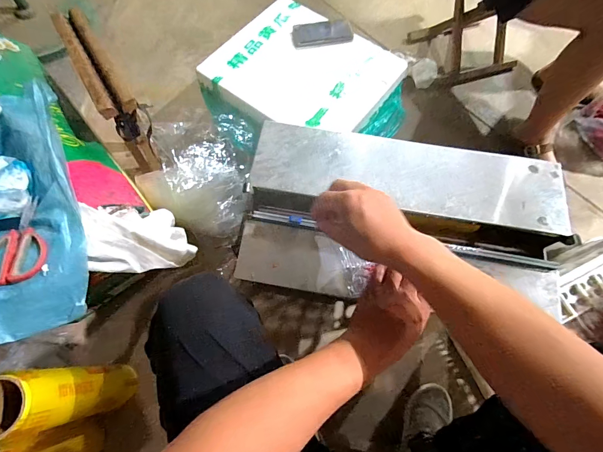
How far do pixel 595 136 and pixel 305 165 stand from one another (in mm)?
1091

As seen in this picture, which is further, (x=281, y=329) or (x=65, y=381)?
(x=281, y=329)

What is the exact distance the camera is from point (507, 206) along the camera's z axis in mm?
509

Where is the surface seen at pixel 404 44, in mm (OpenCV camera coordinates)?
(398, -700, 1256)

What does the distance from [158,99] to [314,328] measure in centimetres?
90.1

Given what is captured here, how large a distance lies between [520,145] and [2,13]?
173.9 centimetres

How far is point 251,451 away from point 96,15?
1.48 metres

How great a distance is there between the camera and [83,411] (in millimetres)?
592

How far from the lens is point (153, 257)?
0.59 metres

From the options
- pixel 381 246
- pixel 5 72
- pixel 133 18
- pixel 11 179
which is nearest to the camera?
pixel 381 246

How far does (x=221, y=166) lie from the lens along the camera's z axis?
31.88 inches

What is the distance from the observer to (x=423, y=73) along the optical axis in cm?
117.3

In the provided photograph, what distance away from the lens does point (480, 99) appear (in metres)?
1.15

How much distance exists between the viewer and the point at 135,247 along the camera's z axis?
56.6 centimetres

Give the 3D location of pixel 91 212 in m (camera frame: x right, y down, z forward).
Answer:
(-0.336, -0.022, 0.521)

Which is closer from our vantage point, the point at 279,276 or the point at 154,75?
the point at 279,276

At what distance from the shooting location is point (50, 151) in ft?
1.72

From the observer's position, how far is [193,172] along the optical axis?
77.2 centimetres

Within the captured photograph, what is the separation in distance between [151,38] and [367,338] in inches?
50.43

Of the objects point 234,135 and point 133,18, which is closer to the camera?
point 234,135

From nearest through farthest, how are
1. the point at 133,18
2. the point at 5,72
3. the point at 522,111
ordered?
the point at 5,72
the point at 522,111
the point at 133,18

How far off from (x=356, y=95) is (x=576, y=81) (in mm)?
541

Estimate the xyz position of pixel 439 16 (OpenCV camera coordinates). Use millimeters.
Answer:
(531, -805, 1255)
